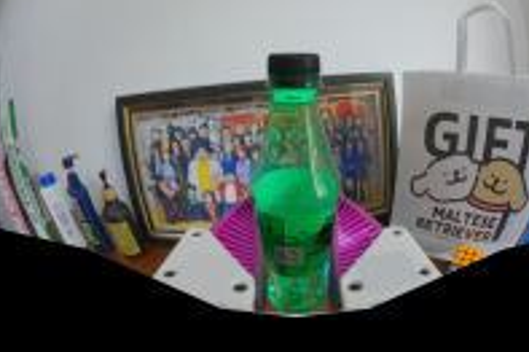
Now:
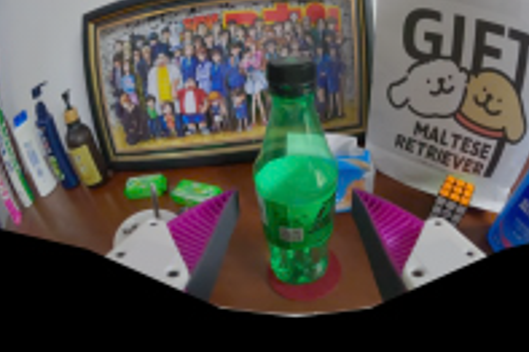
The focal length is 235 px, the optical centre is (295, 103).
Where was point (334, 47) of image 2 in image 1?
[361, 140]
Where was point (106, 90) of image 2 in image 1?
[143, 171]
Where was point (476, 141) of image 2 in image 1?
[485, 216]
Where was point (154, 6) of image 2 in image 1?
[191, 102]
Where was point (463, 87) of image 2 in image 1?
[474, 175]
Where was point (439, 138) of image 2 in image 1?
[453, 217]
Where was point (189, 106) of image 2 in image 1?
[229, 196]
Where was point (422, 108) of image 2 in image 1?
[440, 195]
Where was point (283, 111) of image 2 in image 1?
moved
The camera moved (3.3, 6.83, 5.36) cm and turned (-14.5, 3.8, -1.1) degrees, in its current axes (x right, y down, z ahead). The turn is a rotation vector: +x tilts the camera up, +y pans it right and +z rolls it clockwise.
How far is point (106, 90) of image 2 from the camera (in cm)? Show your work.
In image 1: (143, 171)
Lens distortion: too large to triangulate
Depth by eye ~ 36.6 cm
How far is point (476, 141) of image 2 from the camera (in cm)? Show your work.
In image 1: (485, 216)
Lens distortion: too large to triangulate
Depth by eye ~ 26.2 cm
